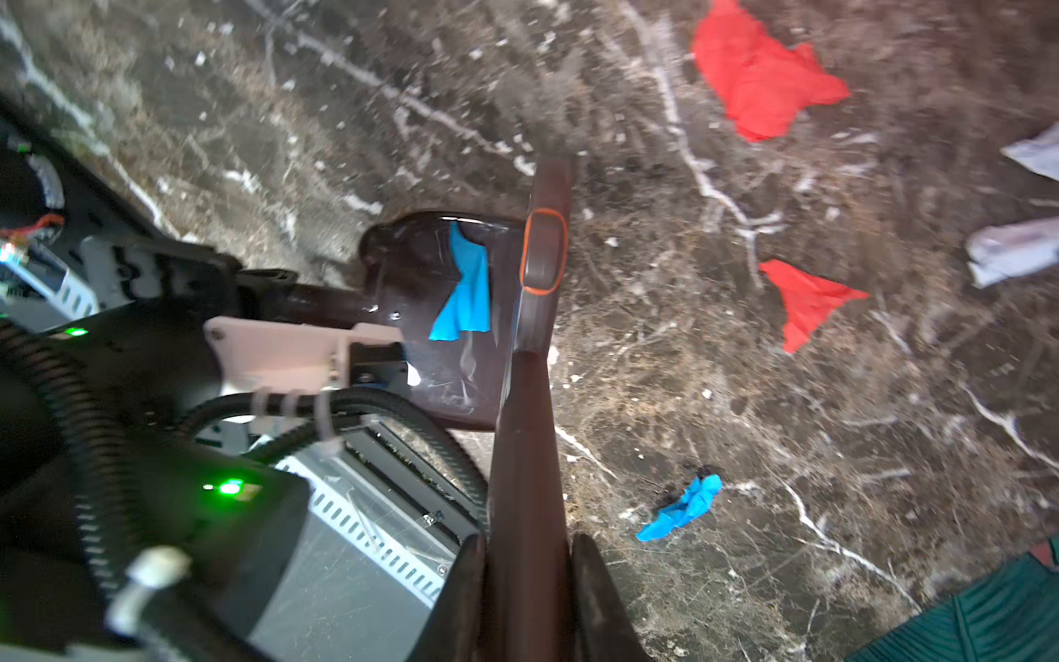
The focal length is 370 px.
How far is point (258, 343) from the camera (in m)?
0.184
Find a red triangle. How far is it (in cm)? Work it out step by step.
Location: (814, 295)
Edges: (781, 261), (825, 320)
Size in pixels = √((825 - 781)² + (320 - 261)²) = 74 px
Physical size ≈ 6.1 cm
Distance = focal length · physical size / size in pixels = 370 · 6.1 / 74 = 30.5 cm
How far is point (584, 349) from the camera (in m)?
0.322
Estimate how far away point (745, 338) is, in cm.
30.9
